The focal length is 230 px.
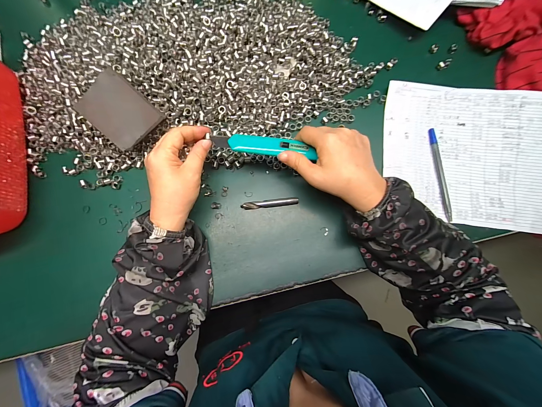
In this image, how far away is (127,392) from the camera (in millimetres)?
219

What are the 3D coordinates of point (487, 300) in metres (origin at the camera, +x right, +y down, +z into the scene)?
(0.223, 0.099, 0.236)

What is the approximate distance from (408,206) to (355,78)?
9.07 inches

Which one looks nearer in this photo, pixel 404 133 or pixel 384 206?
pixel 384 206

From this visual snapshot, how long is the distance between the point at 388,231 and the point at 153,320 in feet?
0.908

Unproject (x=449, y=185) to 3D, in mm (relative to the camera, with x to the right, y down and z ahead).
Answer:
(262, -26, 337)

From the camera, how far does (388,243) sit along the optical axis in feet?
0.866

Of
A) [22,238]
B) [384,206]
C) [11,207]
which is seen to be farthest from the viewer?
[22,238]

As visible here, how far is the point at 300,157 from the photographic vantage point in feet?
0.869

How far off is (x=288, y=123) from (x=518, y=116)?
0.341 metres

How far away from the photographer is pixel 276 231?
1.052ft

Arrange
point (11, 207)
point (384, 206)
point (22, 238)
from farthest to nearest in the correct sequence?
point (22, 238), point (11, 207), point (384, 206)

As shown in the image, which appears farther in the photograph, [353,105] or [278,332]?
[353,105]

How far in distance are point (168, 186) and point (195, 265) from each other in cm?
11.5

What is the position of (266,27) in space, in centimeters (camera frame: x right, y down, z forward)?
(-0.7, -26.6, 34.8)

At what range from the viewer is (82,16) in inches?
14.71

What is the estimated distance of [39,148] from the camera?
332mm

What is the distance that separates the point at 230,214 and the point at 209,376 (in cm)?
19.0

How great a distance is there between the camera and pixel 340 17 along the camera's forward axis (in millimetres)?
391

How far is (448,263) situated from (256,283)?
224mm

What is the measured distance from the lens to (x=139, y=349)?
241mm

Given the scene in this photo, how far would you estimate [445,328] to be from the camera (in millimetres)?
239

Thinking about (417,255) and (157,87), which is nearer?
(417,255)
